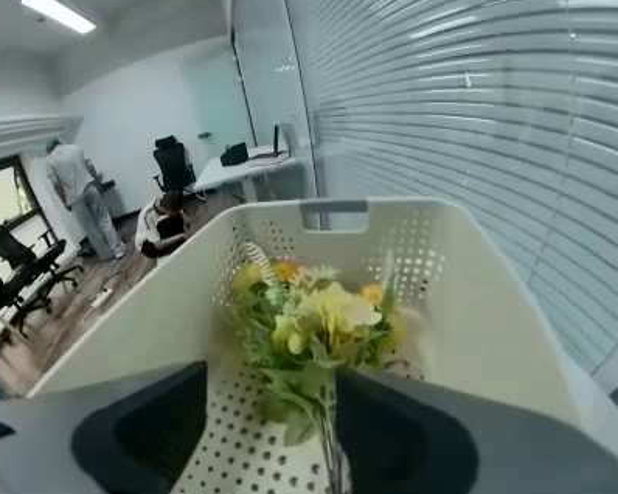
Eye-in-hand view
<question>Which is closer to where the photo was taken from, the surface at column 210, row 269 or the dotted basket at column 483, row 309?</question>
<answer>the dotted basket at column 483, row 309</answer>
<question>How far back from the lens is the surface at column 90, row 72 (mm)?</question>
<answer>2244 millimetres</answer>
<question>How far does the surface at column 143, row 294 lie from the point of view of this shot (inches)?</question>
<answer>6 inches</answer>
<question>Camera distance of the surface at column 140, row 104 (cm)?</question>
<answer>279 centimetres</answer>
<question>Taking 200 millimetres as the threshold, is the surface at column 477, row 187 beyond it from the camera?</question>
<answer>yes</answer>
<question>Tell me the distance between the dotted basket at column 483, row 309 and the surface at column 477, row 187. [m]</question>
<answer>0.27 metres</answer>
